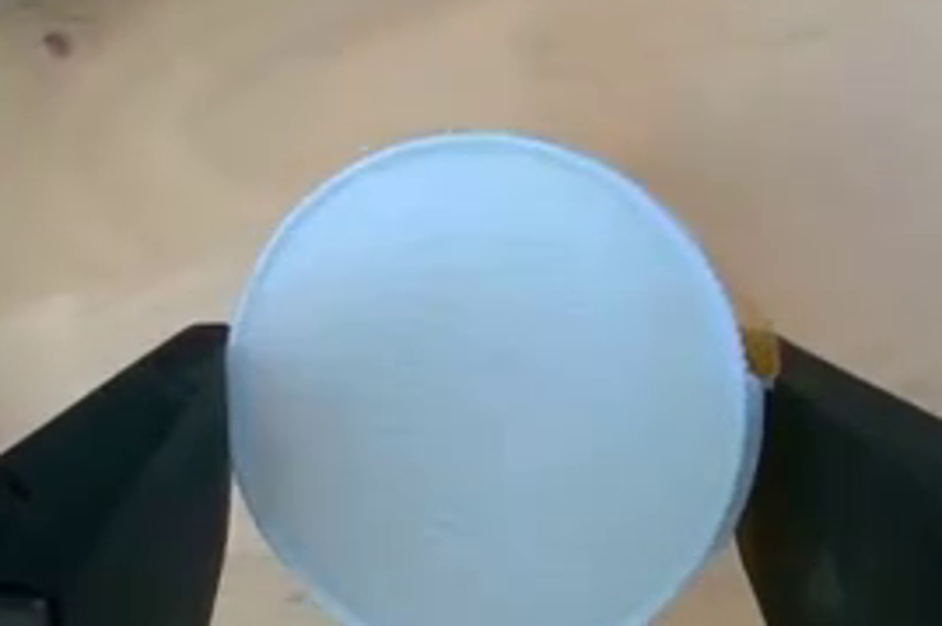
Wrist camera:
Teleop here, how wide is the white cap located at x=495, y=400 so I can set the jaws?
=> 4.4 centimeters
At what distance from the camera does the white cap located at x=495, y=400 appear?
=> 9.3 centimeters
